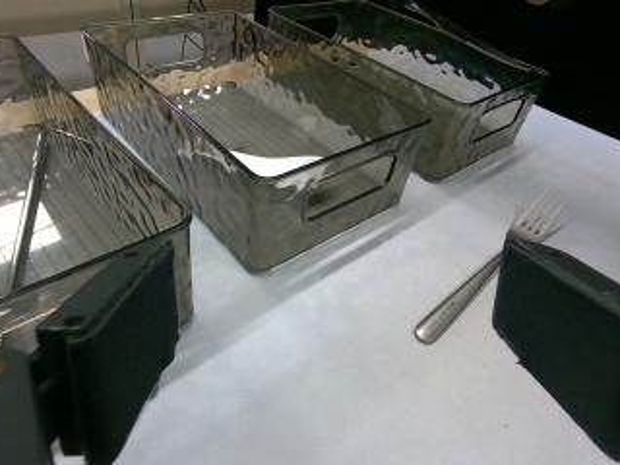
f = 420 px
**What depth would a depth sensor at the camera report for point (384,305) (mm)? Leave out the unit.**
266

**How much further from the lens than point (417,295) is point (411,186) (mm)? Leave out the unit.**
94

**Which is farther from the spot the photo was taken from, point (438,101) or point (516,165)?**
point (516,165)

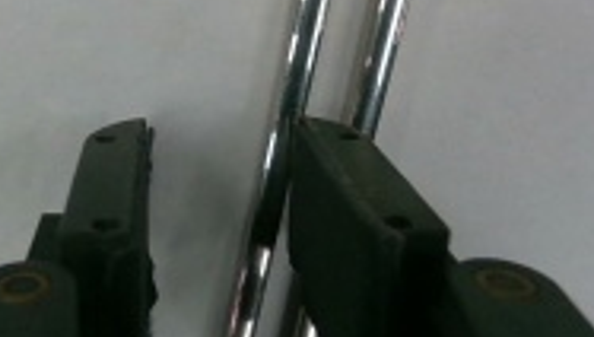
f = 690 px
**What depth would a depth sensor at the camera report for point (586,230) (mm)? Leave out the unit.**
128

**How much further from the lens than point (322,189) is point (144,49) (mm)? Leave out the unit.**
21

**Which is farther from the spot the photo was taken from, point (68,332) or point (125,77)?**
point (125,77)

